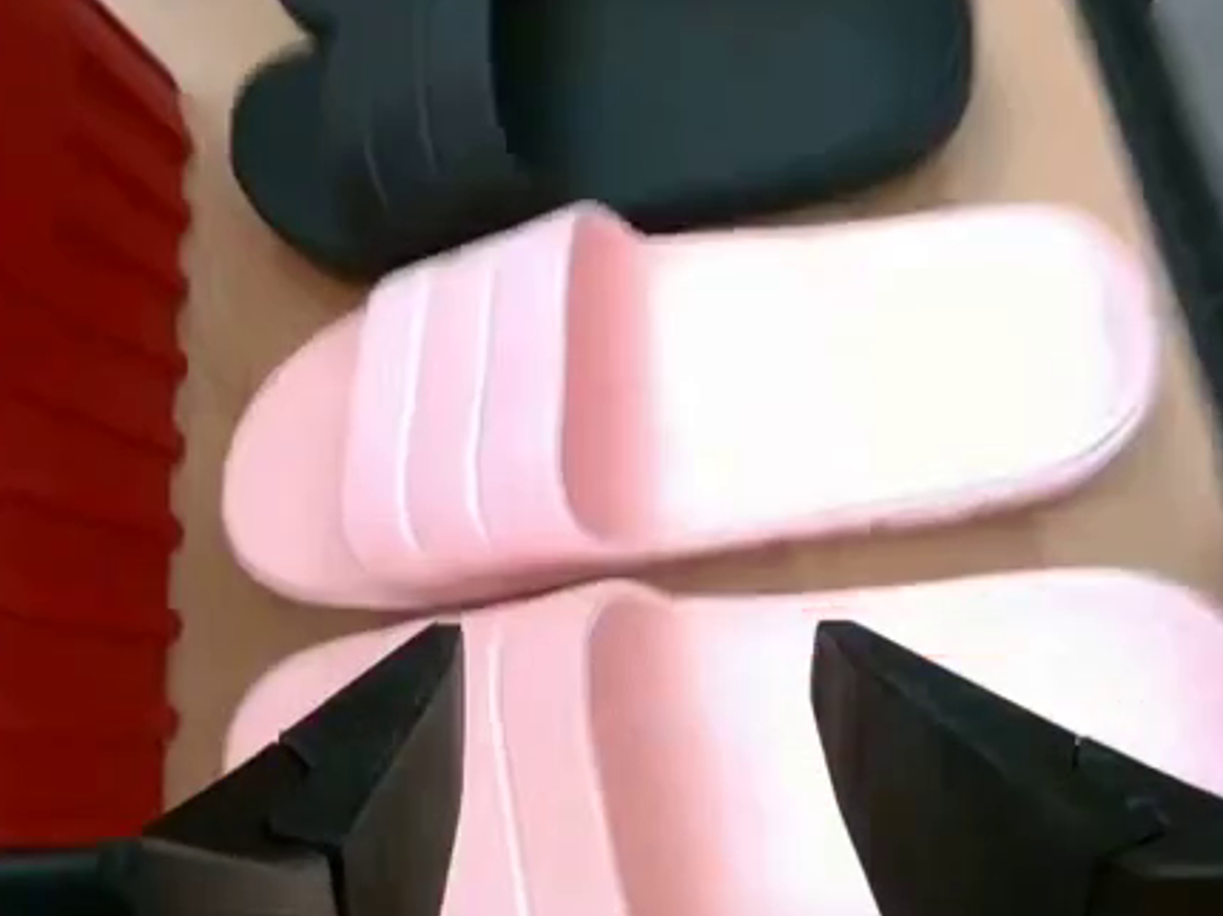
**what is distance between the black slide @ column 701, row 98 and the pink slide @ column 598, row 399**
10.7 cm

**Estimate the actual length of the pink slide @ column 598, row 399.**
25.4 cm

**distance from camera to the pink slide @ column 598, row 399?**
23.4 cm

